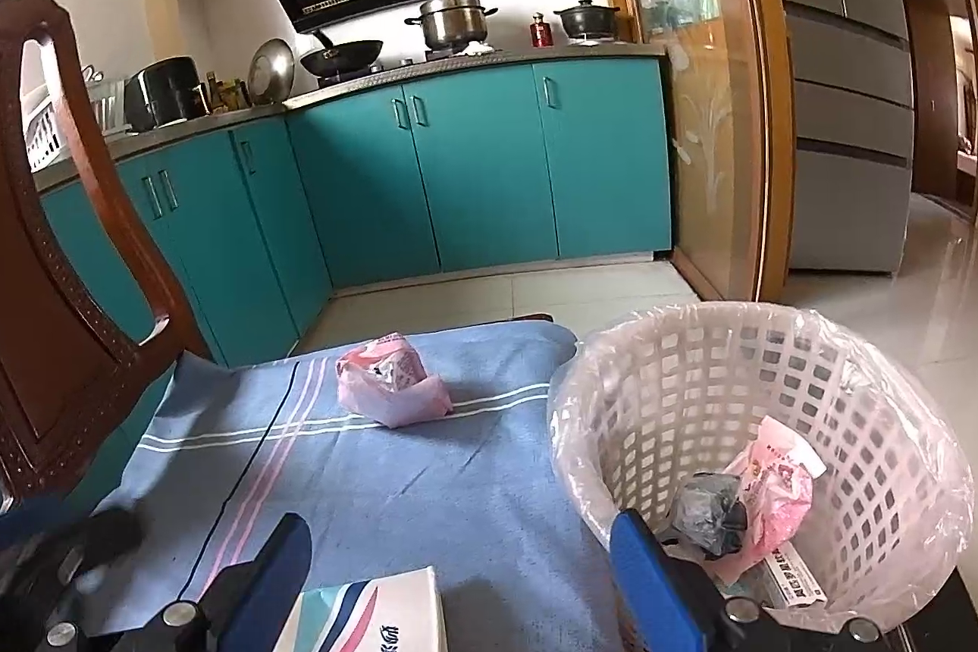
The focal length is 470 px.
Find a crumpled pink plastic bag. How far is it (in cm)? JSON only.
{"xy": [390, 389], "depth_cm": 32.0}
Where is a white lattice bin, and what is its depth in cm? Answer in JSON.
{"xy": [774, 389], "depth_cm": 33.9}
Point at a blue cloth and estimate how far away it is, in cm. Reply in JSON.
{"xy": [411, 496], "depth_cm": 30.0}
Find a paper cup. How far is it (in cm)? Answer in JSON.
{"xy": [372, 650], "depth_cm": 18.0}
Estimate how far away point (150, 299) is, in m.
0.434
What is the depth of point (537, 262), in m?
1.599
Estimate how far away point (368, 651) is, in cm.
17.9
